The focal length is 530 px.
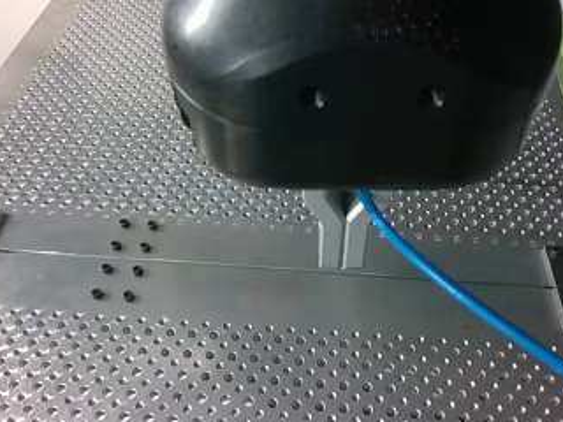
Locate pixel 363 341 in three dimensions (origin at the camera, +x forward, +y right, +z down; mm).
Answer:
(484, 75, 120)

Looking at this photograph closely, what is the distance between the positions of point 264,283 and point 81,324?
173 mm

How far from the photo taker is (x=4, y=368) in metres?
0.471

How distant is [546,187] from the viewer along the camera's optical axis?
2.017ft

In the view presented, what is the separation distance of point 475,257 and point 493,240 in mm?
34

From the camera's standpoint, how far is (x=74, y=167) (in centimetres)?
64.4

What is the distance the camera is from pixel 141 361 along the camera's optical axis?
47.4 centimetres

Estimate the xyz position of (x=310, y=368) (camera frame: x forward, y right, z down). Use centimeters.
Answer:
(46.7, 2.6, 13.9)

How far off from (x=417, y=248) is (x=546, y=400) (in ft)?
0.602

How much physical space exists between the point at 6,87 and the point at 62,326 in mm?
406

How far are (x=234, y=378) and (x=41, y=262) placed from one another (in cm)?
23.8

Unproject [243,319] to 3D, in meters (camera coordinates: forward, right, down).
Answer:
(0.502, -0.036, 0.102)

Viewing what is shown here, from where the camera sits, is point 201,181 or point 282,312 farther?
point 201,181

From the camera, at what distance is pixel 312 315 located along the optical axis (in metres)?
0.503

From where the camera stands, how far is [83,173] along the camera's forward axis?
0.637 meters

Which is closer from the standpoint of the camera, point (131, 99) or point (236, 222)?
point (236, 222)

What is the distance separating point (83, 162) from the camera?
650 millimetres

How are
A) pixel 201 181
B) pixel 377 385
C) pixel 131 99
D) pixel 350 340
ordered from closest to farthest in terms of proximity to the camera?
pixel 377 385 < pixel 350 340 < pixel 201 181 < pixel 131 99

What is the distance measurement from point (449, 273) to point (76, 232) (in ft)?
1.283

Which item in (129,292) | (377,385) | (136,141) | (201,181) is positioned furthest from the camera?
(136,141)

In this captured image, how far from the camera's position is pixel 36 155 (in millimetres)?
658

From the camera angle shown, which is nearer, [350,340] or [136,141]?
[350,340]

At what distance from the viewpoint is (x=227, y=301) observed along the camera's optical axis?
1.691 feet
